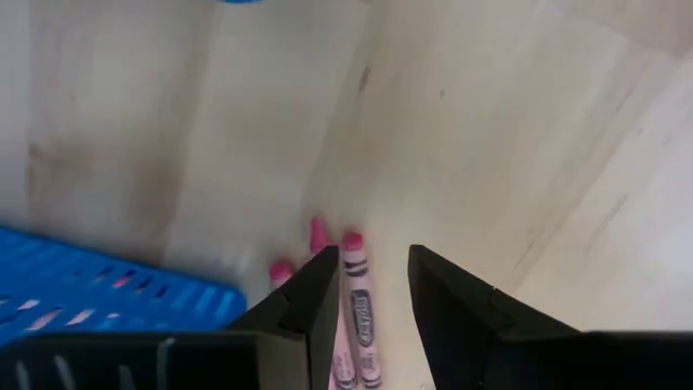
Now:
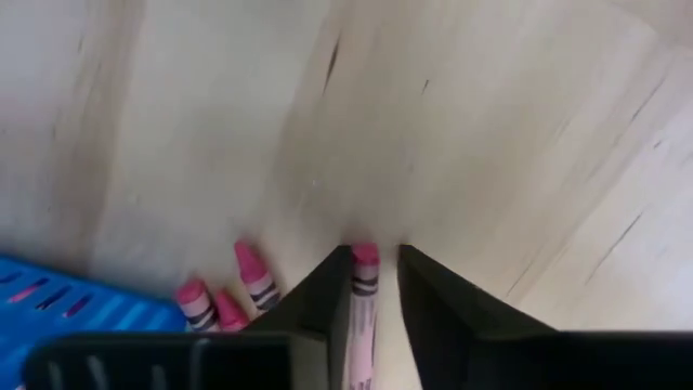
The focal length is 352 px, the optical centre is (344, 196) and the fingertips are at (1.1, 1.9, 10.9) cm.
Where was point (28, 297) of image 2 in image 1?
[125, 284]
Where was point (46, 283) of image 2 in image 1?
[134, 273]
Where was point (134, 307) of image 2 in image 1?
[205, 291]
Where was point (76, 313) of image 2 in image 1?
[163, 296]
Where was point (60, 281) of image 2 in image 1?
[144, 271]
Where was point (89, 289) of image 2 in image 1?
[167, 277]
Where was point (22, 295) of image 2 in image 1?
[120, 282]
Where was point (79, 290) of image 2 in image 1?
[160, 278]
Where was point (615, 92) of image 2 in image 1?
[600, 90]
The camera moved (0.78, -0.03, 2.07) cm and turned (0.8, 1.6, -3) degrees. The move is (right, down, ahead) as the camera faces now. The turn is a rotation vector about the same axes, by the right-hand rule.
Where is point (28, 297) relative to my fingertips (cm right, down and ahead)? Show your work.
In image 1: (125, 284)
Lens distortion: small
Corrected for the turn = (125, 284) rotated by (-0.8, -1.6, 3) degrees = (106, 279)
Disparity in x = 106 - 28 = 78 px
Pixels from centre = 106 - 344 = -238 px
Depth = (focal length * move right - pixels from centre * move ahead) / disparity = (352 * 0.78 - (-238) * 2.07) / 78 = (274.56 - (-492.66)) / 78 = 767.22 / 78 = 9.8 cm
Right of the camera = (x - centre x) * depth / focal length = (28 - 344) * 9.8 / 352 = -8.8 cm
Down from the camera = (y - centre y) * depth / focal length = (297 - 196) * 9.8 / 352 = 2.8 cm
Offset = (right, down, depth) - fingertips = (-8.8, 2.8, 9.8) - (1.1, 1.9, 10.9) = (-9.9, 0.9, -1.1) cm
Is that point where the fingertips would close? no
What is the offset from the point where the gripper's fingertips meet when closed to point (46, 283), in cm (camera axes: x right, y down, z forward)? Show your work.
In image 1: (134, 273)
Lens distortion: small
Corrected for the turn = (134, 273) rotated by (-0.8, -1.6, 3) degrees = (116, 268)
Disparity in x = 116 - 46 = 70 px
Pixels from centre = 116 - 344 = -228 px
Depth = (focal length * move right - pixels from centre * move ahead) / disparity = (352 * 0.78 - (-228) * 2.07) / 70 = (274.56 - (-471.96)) / 70 = 746.52 / 70 = 10.7 cm
Right of the camera ≈ -9.2 cm
Down from the camera ≈ 2.7 cm
Offset = (right, down, depth) - fingertips = (-9.2, 2.7, 10.7) - (1.1, 1.9, 10.9) = (-10.3, 0.8, -0.2) cm
Is that point where the fingertips would close? no
